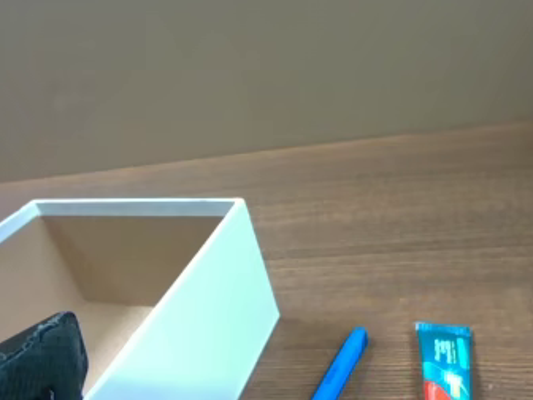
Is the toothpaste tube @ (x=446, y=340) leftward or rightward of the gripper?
right
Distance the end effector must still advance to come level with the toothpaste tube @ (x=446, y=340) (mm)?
169
